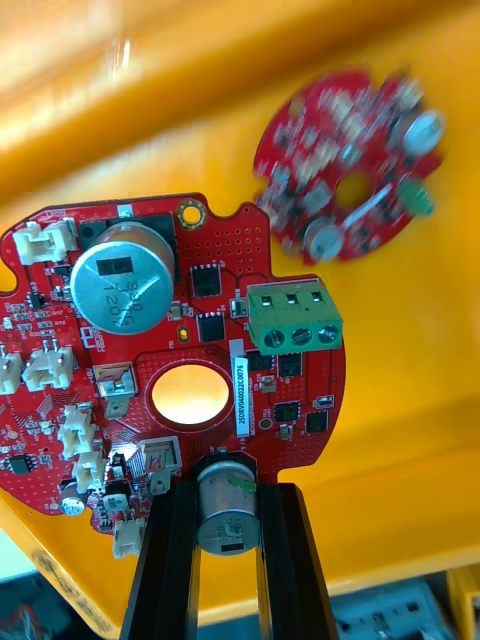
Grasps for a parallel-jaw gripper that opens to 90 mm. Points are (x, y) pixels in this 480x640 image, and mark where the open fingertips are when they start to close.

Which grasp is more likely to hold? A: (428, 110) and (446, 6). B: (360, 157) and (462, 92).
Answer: B

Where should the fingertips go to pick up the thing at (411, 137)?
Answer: [[370, 147], [450, 99]]

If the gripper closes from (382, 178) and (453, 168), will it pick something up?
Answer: No

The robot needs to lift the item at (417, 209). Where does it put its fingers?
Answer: [[383, 212], [442, 179]]

